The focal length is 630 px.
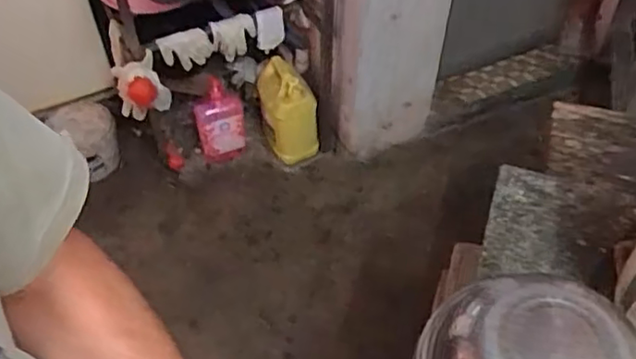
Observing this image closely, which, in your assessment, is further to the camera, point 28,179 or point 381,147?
point 381,147

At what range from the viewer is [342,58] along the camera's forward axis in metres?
1.69

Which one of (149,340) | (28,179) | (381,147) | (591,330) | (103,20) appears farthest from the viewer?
(381,147)

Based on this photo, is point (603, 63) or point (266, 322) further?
point (603, 63)

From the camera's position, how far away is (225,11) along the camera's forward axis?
1711 mm

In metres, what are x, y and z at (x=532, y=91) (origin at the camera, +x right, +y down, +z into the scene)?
(0.707, -0.292, 2.068)

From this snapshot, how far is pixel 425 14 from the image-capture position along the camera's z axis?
4.925 ft

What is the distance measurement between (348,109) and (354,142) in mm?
133

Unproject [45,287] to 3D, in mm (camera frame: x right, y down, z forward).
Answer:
(-188, 74, 432)

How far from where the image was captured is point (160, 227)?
5.898 ft

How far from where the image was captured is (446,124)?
2097 mm

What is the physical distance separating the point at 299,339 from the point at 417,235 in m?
0.43

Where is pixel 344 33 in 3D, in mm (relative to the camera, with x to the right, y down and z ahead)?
(70, -388, 1669)

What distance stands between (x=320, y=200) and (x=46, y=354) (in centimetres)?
146.6

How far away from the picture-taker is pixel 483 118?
2037 millimetres

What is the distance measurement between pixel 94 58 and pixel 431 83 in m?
0.97

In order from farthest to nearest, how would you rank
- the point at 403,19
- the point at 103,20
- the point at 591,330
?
the point at 103,20 > the point at 403,19 > the point at 591,330

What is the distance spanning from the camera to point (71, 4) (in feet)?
5.81

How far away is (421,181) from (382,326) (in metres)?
0.53

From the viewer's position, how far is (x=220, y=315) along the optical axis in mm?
1633

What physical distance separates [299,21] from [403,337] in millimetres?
932

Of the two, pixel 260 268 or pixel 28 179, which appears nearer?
pixel 28 179

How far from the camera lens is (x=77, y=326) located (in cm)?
42.9
